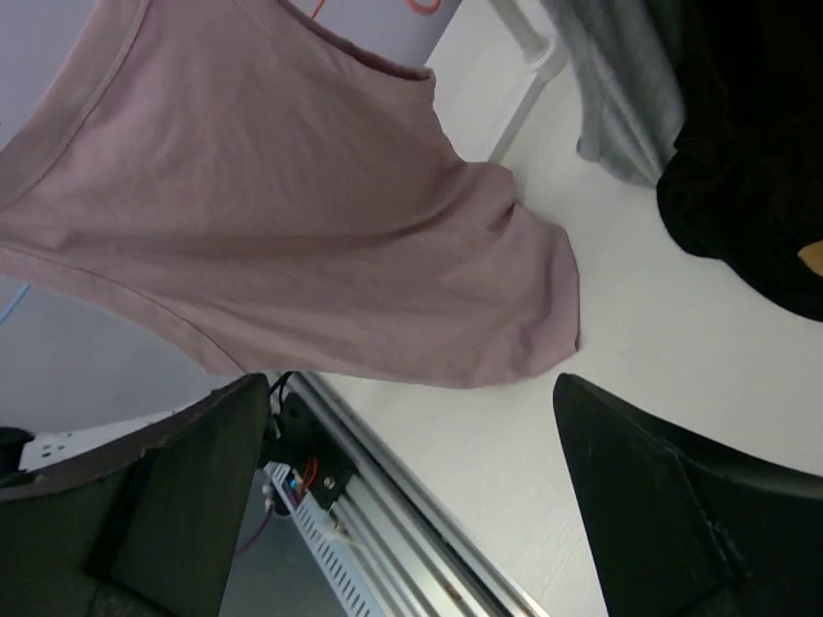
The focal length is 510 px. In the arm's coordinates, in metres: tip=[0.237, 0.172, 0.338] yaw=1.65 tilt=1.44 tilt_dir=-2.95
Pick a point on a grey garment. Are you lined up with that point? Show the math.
Grey garment: at (626, 44)
Going straight down, the gripper lands at: (703, 511)
Gap right in the picture ≈ 0.071 m (measured parallel to the ground, though from here the point appears left of the landing spot)
Gap up in the picture ≈ 0.287 m
Picture right, in the arm's axes = (cos(yaw), sin(yaw)) = (cos(1.65), sin(1.65)) = (-0.079, 0.997)
Picture up, in the arm's axes = (-sin(yaw), cos(yaw)) = (-0.997, -0.079)
Move = gap right × picture right + gap up × picture up = 0.071 × (-0.079, 0.997) + 0.287 × (-0.997, -0.079) = (-0.292, 0.048) m
New position = tip + move = (0.237, 0.172) + (-0.292, 0.048) = (-0.055, 0.220) m
Length of the move = √((-0.292)² + 0.048²) = 0.296 m
Lined up (within 0.02 m)? 0.296 ≥ 0.02, so no
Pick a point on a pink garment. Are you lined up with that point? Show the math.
Pink garment: at (226, 176)
Going straight down, the gripper lands at: (703, 511)
Gap right in the picture ≈ -0.163 m
Gap up in the picture ≈ 0.193 m
Picture right, in the arm's axes = (cos(yaw), sin(yaw)) = (cos(1.65), sin(1.65)) = (-0.079, 0.997)
Picture up, in the arm's axes = (-sin(yaw), cos(yaw)) = (-0.997, -0.079)
Move = gap right × picture right + gap up × picture up = -0.163 × (-0.079, 0.997) + 0.193 × (-0.997, -0.079) = (-0.180, -0.178) m
New position = tip + move = (0.237, 0.172) + (-0.180, -0.178) = (0.057, -0.006) m
Length of the move = √((-0.180)² + (-0.178)²) = 0.253 m
Lined up (within 0.02 m)? 0.253 ≥ 0.02, so no
